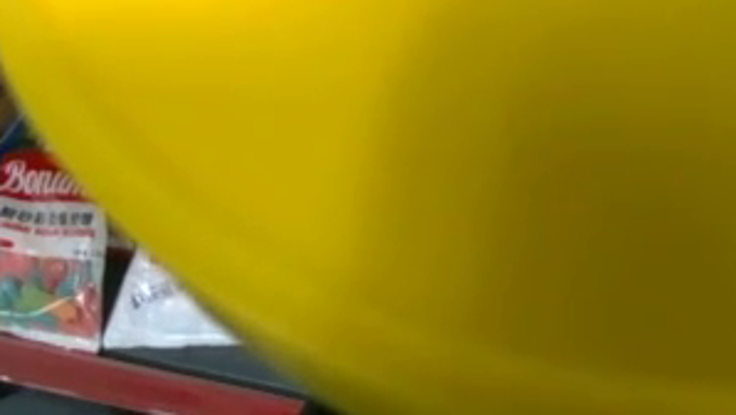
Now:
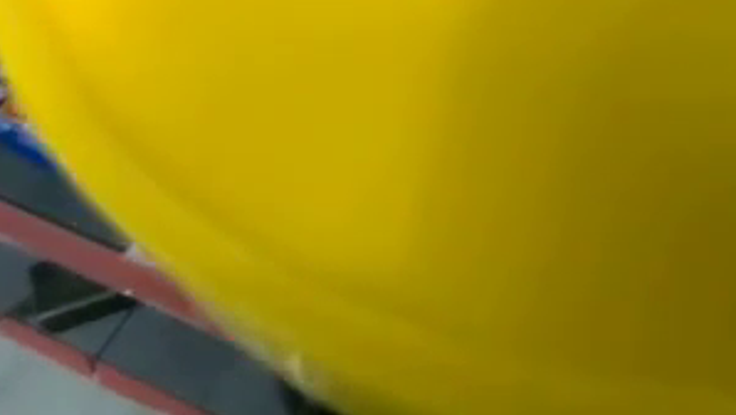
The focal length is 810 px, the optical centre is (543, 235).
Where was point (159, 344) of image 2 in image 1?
out of view
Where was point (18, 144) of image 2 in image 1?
out of view
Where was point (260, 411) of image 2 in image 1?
out of view
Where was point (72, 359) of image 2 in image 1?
out of view
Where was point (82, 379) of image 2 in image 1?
out of view
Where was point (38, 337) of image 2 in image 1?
out of view
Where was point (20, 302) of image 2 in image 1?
out of view
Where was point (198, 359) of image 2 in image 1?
out of view
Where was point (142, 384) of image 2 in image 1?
out of view
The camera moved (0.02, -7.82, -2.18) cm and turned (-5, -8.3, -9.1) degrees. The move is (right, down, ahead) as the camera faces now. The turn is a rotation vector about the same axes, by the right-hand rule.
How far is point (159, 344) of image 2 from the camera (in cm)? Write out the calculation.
Same point in image 1: out of view, so can't triangulate
Estimated depth ≈ 112.1 cm
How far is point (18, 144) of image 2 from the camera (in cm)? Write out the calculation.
Same point in image 1: out of view, so can't triangulate
Estimated depth ≈ 77.7 cm
